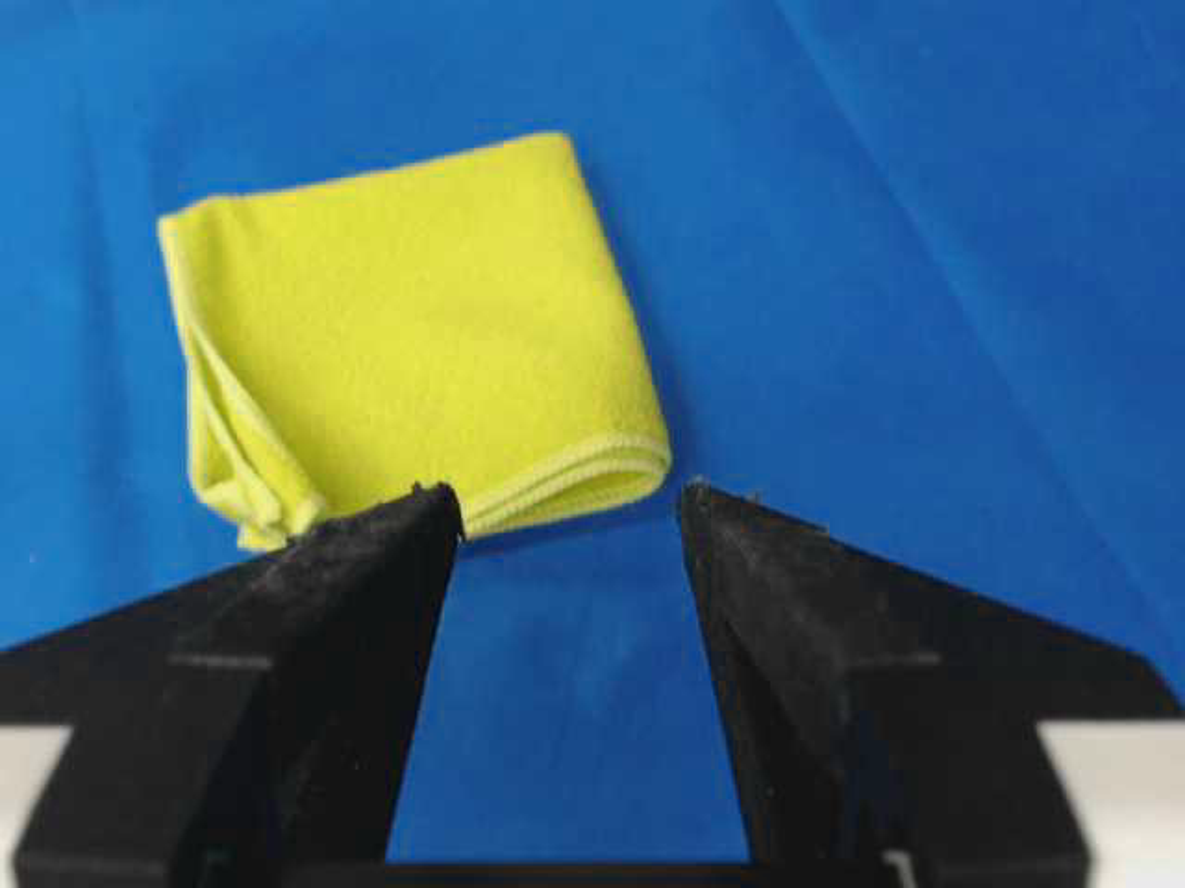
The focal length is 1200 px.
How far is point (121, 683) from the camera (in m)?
0.083
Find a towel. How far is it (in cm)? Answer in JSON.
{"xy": [408, 324], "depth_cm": 37.6}
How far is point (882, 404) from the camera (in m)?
0.360
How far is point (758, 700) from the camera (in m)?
0.126
